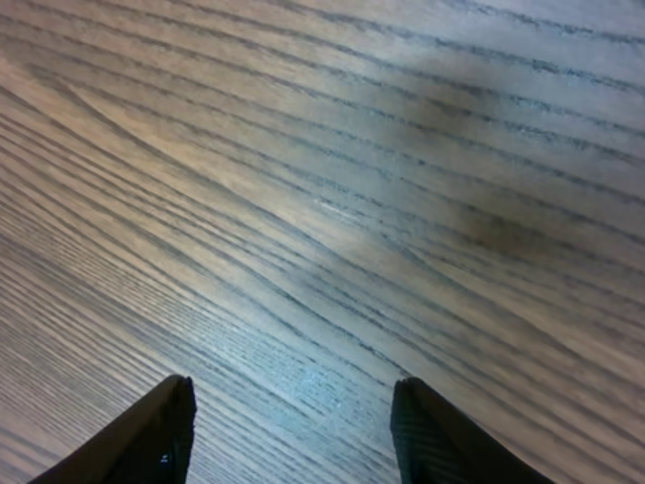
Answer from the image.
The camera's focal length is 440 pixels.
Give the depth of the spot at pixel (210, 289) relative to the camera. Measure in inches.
Estimated at 6.3 inches.
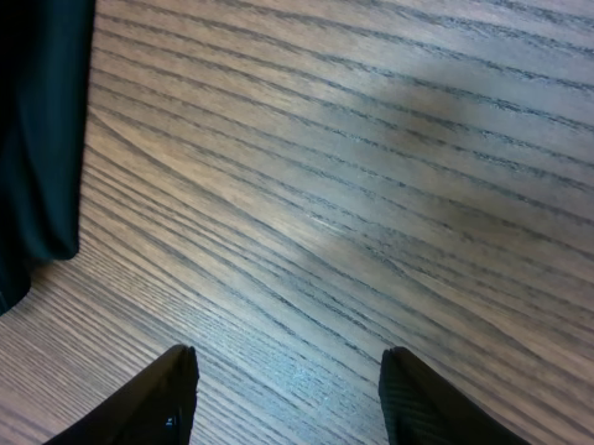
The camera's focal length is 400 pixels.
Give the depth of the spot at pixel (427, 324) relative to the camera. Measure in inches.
Estimated at 5.6 inches.
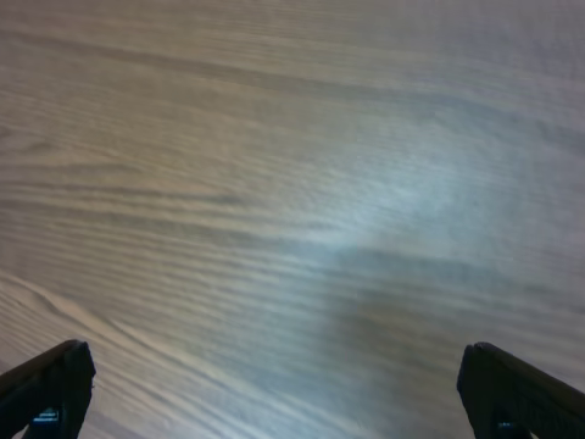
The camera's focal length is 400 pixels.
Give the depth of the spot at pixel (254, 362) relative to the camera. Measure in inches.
Estimated at 10.8 inches.
